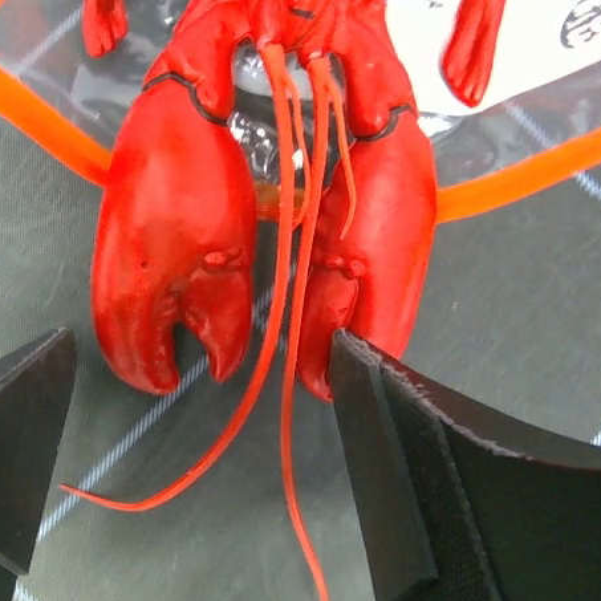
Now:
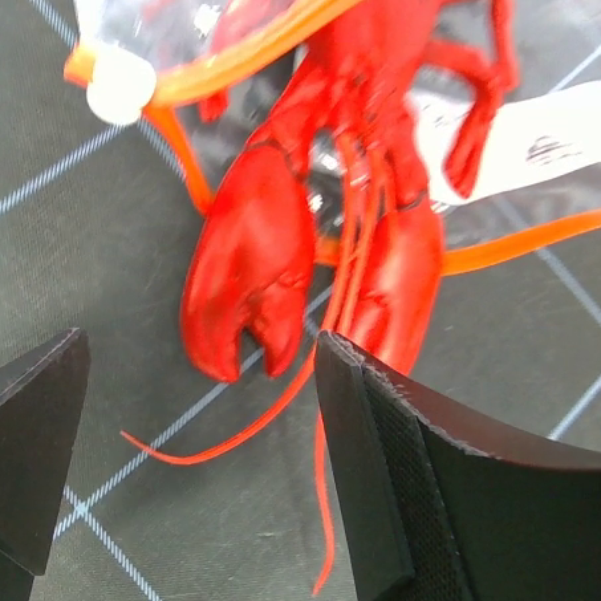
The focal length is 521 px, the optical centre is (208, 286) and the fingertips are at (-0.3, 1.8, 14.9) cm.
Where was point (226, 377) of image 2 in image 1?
[161, 388]
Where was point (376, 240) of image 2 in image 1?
[335, 188]
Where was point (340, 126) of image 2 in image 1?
[264, 35]
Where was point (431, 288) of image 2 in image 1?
[424, 245]
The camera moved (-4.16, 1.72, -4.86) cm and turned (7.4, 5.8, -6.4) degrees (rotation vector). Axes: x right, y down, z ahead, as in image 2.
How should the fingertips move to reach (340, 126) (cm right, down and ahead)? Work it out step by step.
In image 1: (264, 35)
Lens distortion: small
Without the rotation = (264, 35) rotated by (-7.4, -5.8, 6.4) degrees = (232, 119)
Parallax in x = 232 - 340 = -108 px
Pixels from centre = 232 - 208 = 24 px
Depth = (focal length * move right - pixels from centre * move ahead) / parallax = (521 * (-4.16) - 24 * (-4.86)) / (-108) = (-2167.36 - (-116.64)) / (-108) = -2050.72 / (-108) = 19.0 cm
Right of the camera = (x - centre x) * depth / focal length = (340 - 208) * 19.0 / 521 = 4.8 cm
Down from the camera = (y - centre y) * depth / focal length = (126 - 286) * 19.0 / 521 = -5.8 cm
From the fingertips = (right, down, depth) - fingertips = (4.8, -5.8, 19.0) - (-0.3, 1.8, 14.9) = (5.1, -7.6, 4.1) cm
Between the fingers? no
